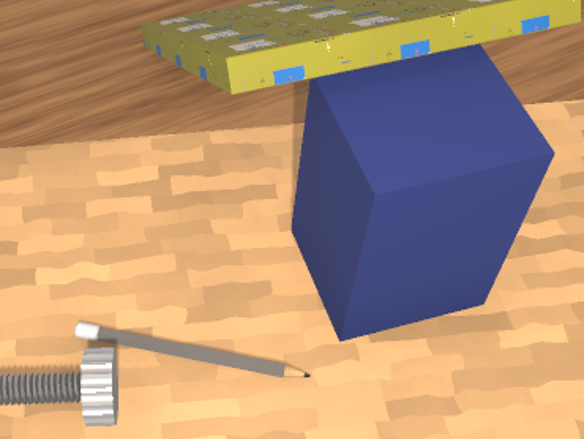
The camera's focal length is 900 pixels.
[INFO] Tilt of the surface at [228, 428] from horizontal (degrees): 0°
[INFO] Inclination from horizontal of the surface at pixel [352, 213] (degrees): 90°
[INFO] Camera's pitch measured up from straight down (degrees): 38°
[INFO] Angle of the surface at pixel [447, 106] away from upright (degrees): 90°
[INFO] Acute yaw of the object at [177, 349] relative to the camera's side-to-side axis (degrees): 10°
